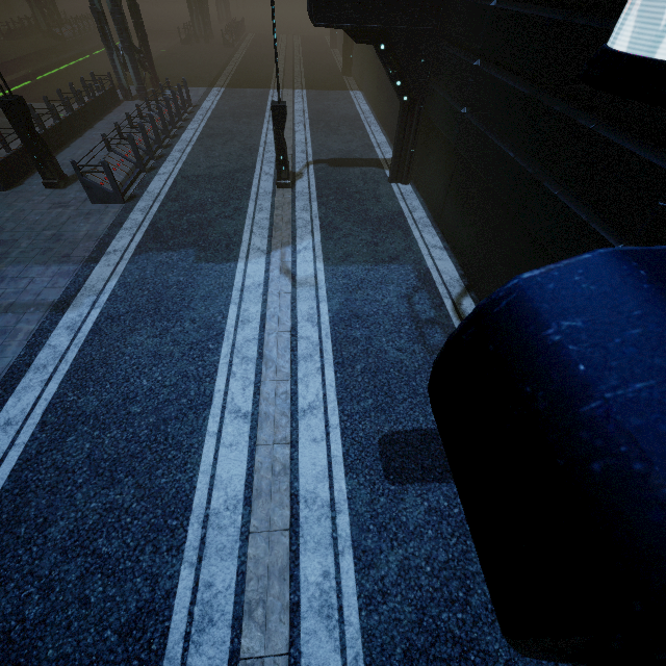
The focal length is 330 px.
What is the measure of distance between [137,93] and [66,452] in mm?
20585

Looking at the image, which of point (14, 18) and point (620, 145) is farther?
point (14, 18)

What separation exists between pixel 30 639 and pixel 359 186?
1285 cm

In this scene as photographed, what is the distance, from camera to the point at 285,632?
3912 millimetres

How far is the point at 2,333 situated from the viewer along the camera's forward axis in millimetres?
6844

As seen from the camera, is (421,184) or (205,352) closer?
(205,352)

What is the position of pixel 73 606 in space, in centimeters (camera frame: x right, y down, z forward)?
(-313, 330, 402)

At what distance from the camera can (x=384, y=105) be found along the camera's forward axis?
16.2m

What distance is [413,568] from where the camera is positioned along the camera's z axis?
14.4ft

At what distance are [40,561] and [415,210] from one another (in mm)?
11670

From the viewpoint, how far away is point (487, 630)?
13.1 feet

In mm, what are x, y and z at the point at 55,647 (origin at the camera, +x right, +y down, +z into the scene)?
(-3141, 3565, 3771)

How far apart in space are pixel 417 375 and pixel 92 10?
2244 centimetres

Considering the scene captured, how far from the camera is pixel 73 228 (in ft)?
31.4

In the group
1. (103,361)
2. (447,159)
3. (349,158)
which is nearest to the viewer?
(103,361)

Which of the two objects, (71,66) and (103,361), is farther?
(71,66)

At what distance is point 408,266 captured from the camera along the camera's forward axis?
888cm

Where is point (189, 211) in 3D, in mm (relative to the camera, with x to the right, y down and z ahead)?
(-4482, -3797, 10430)

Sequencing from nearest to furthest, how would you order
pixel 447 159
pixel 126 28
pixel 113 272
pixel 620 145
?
pixel 620 145 → pixel 113 272 → pixel 447 159 → pixel 126 28

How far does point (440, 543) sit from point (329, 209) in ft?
31.0

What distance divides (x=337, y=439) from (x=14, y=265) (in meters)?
9.19

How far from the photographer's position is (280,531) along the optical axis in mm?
4609

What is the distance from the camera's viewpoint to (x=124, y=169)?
1145cm
